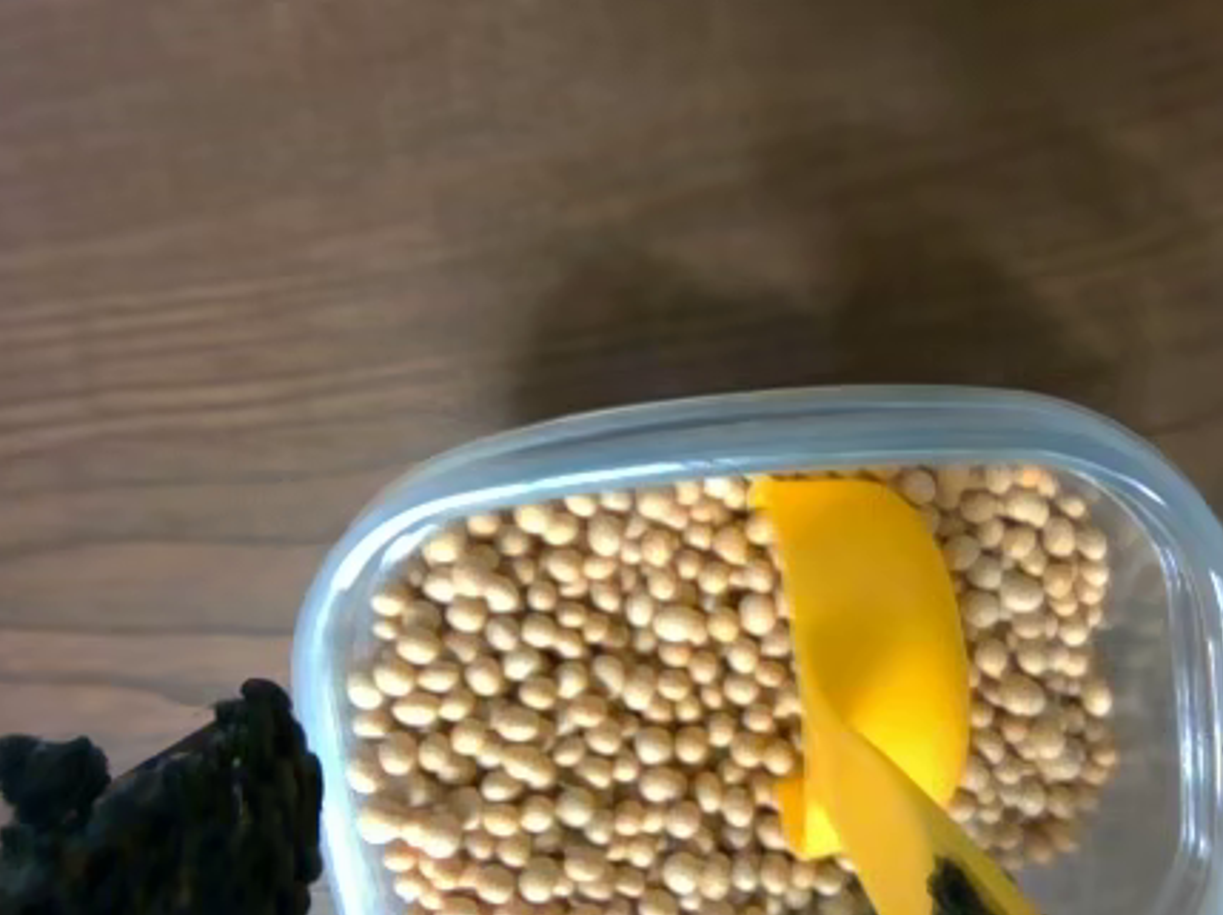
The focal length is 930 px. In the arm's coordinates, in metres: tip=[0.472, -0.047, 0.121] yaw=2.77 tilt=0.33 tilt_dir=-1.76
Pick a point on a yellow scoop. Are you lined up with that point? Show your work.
Yellow scoop: at (873, 611)
Where the gripper would land: (769, 571)
Gap right in the image ~ 0.018 m
Gap up in the image ~ -0.005 m
Image right, in the arm's axes = (cos(yaw), sin(yaw)) = (cos(2.77), sin(2.77)) = (-0.932, 0.363)
Image up, in the arm's axes = (-sin(yaw), cos(yaw)) = (-0.363, -0.932)
Move = gap right * image right + gap up * image up = 0.018 * (-0.932, 0.363) + (-0.005) * (-0.363, -0.932) = (-0.015, 0.011) m
Goal = tip + move = (0.472, -0.047) + (-0.015, 0.011) = (0.457, -0.036) m
Length of the move = sqrt((-0.015)**2 + 0.011**2) = 0.019 m
Lined up (within 0.02 m)? 0.019 < 0.02, so yes
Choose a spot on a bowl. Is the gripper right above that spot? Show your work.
Bowl: at (1153, 876)
Where the gripper would land: (769, 571)
Gap right in the image ~ 0.070 m
Gap up in the image ~ -0.054 m
Image right, in the arm's axes = (cos(yaw), sin(yaw)) = (cos(2.77), sin(2.77)) = (-0.932, 0.363)
Image up, in the arm's axes = (-sin(yaw), cos(yaw)) = (-0.363, -0.932)
Move = gap right * image right + gap up * image up = 0.070 * (-0.932, 0.363) + (-0.054) * (-0.363, -0.932) = (-0.046, 0.076) m
Goal = tip + move = (0.472, -0.047) + (-0.046, 0.076) = (0.426, 0.029) m
Length of the move = sqrt((-0.046)**2 + 0.076**2) = 0.089 m
Lined up (within 0.02 m)? 0.089 >= 0.02, so no
